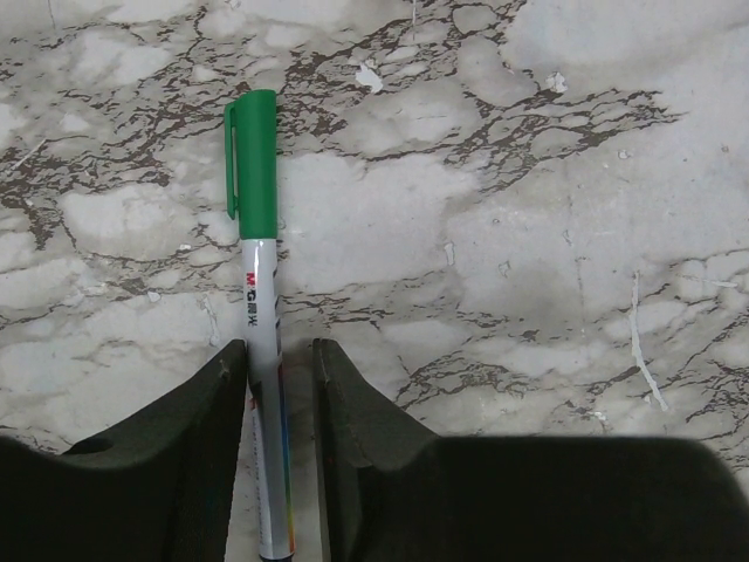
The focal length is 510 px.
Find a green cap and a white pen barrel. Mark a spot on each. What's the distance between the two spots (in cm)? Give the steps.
Green cap: at (249, 114), depth ≈ 13.8 cm
White pen barrel: at (267, 403), depth ≈ 14.4 cm
Gap in the image plane ≈ 8.0 cm
Depth gap = 14.4 − 13.8 = 0.6 cm
Distance = √(gap in the image plane² + depth gap²) = √(8.0² + 0.6²) = 8.0 cm
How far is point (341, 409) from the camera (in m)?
0.092
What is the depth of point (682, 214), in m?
0.150
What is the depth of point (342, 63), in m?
0.150
